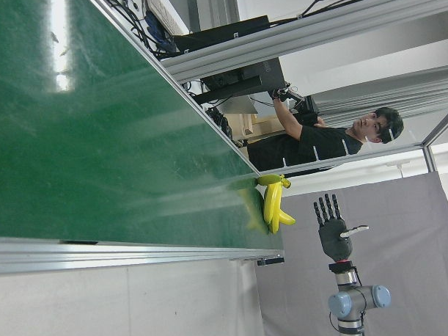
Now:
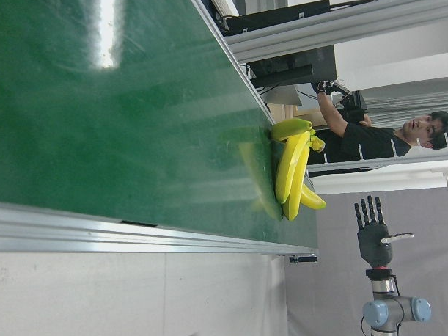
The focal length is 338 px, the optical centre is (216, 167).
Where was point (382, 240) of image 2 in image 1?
[341, 235]
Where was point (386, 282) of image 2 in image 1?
[348, 273]
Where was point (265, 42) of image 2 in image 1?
[206, 61]
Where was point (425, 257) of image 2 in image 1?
[383, 246]
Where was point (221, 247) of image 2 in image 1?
[170, 257]
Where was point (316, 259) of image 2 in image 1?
[283, 260]
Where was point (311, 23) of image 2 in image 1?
[247, 41]
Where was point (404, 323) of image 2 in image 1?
[368, 311]
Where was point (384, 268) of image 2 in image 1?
[345, 260]
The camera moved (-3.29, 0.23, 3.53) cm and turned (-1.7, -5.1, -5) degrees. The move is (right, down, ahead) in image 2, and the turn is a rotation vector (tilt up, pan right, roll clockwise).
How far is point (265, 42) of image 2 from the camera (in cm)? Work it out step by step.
Same point in image 1: (206, 61)
Lens distortion: small
Corrected for the turn = (206, 61) rotated by (1.7, 5.1, 5) degrees = (246, 50)
Shift in x = 246 - 265 = -19 px
Pixels from centre = 246 - 216 = 30 px
Depth = (focal length * move right - pixels from centre * move ahead) / shift = (338 * (-3.29) - 30 * 3.53) / (-19) = (-1112.02 - 105.9) / (-19) = -1217.92 / (-19) = 64.1 cm
